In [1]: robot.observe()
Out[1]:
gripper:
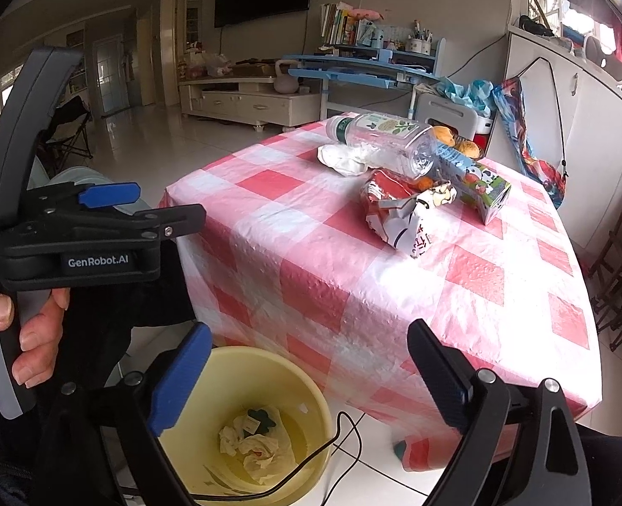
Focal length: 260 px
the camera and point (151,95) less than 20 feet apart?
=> Yes.
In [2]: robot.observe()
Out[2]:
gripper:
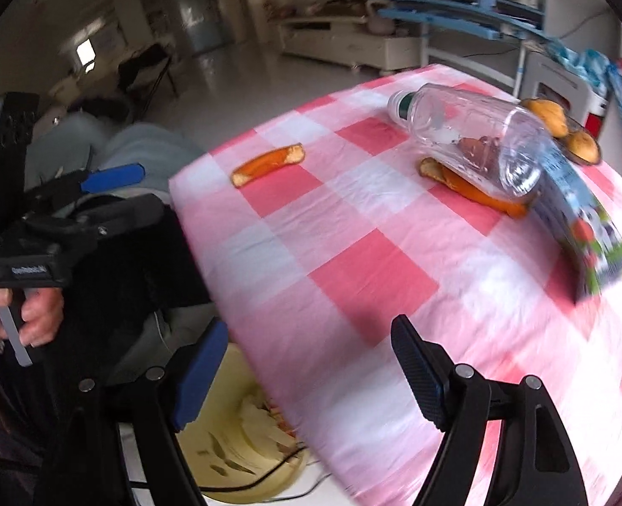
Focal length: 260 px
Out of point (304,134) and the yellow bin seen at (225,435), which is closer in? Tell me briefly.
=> Point (304,134) is nearer the lens.
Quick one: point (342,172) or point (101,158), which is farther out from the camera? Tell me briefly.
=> Point (101,158), it's more distant.
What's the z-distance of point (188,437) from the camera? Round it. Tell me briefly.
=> I'd say 1 foot.
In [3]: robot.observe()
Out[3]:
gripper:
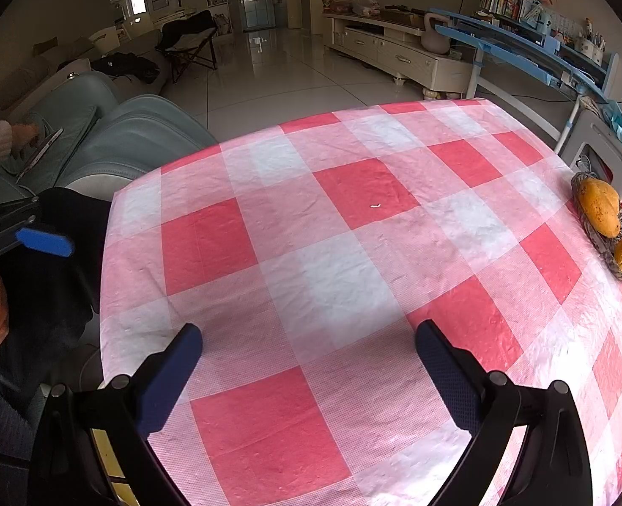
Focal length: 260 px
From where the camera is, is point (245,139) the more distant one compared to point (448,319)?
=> Yes.
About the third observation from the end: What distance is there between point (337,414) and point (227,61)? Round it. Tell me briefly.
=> Around 8 feet.
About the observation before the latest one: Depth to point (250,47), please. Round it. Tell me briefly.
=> About 9 feet.
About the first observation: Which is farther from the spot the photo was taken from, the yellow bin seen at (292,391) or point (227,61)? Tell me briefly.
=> Farther: point (227,61)
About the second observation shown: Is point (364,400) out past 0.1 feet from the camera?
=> Yes.
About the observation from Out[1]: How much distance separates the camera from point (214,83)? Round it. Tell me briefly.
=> About 6 feet from the camera.
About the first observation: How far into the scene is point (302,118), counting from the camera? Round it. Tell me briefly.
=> Depth: 5 feet.
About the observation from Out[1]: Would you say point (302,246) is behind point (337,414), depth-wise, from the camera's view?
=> No.
